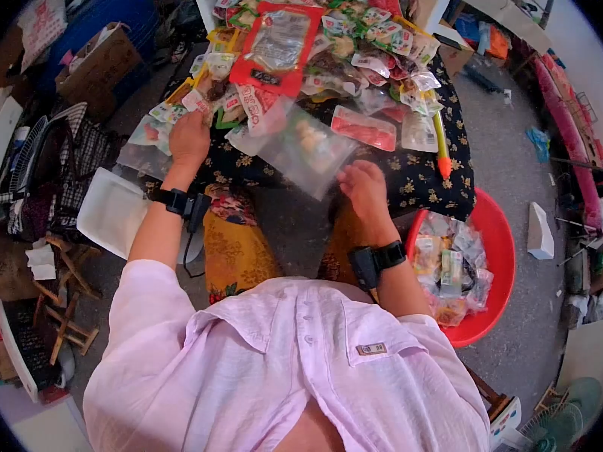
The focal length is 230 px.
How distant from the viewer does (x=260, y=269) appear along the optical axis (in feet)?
1.524

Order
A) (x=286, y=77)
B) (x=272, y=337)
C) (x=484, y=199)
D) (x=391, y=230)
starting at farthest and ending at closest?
1. (x=484, y=199)
2. (x=286, y=77)
3. (x=391, y=230)
4. (x=272, y=337)

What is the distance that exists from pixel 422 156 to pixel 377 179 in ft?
0.533

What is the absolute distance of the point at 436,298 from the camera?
2.512 ft

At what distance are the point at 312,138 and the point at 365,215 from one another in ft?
0.579

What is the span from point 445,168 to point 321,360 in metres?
0.447

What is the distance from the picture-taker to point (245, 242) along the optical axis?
1.457 ft

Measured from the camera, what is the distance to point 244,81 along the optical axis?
38.9 centimetres

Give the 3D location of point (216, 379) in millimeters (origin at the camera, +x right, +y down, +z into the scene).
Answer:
(-77, 139, 165)

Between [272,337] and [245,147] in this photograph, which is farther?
[245,147]

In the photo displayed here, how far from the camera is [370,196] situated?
363 mm

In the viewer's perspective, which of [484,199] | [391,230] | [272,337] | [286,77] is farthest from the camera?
[484,199]

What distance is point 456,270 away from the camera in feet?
2.603

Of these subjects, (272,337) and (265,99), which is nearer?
(272,337)

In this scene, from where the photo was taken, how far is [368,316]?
0.273 metres

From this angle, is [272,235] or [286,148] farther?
[272,235]

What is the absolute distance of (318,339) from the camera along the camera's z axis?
23.6 cm

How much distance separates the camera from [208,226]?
0.442m

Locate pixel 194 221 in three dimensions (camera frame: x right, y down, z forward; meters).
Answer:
(-0.184, -0.007, 0.369)

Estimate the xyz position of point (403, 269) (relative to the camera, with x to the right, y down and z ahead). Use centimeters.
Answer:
(16.4, 6.9, 34.1)

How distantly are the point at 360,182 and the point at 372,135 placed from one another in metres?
0.140

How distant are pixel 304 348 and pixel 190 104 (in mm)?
495

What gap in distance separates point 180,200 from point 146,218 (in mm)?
63
